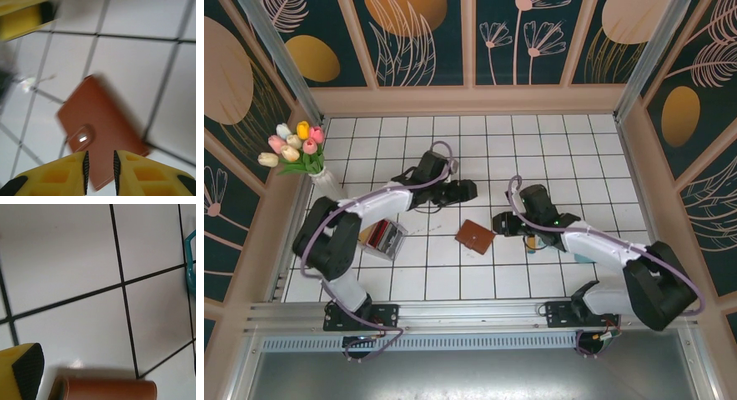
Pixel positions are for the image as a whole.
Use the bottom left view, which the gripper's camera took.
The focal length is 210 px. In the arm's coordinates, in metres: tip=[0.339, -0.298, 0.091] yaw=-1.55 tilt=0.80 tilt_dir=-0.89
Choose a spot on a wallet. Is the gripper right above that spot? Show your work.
Wallet: pixel (103, 392)
Where the gripper would land: (48, 321)
Offset right in the picture ≈ 0.039 m
Offset up in the picture ≈ -0.059 m
Picture right, in the arm's axes = (cos(yaw), sin(yaw)) = (cos(-1.55), sin(-1.55)) = (0.021, -1.000)
Picture up, in the arm's axes = (-sin(yaw), cos(yaw)) = (1.000, 0.021)
Move = offset right × picture right + offset up × picture up = 0.039 × (0.021, -1.000) + (-0.059) × (1.000, 0.021) = (-0.058, -0.040) m
Goal = tip + move = (0.339, -0.298) + (-0.058, -0.040) = (0.281, -0.338) m
Length of the move = √((-0.058)² + (-0.040)²) = 0.070 m
Lined up (within 0.02 m)? 0.070 ≥ 0.02, so no
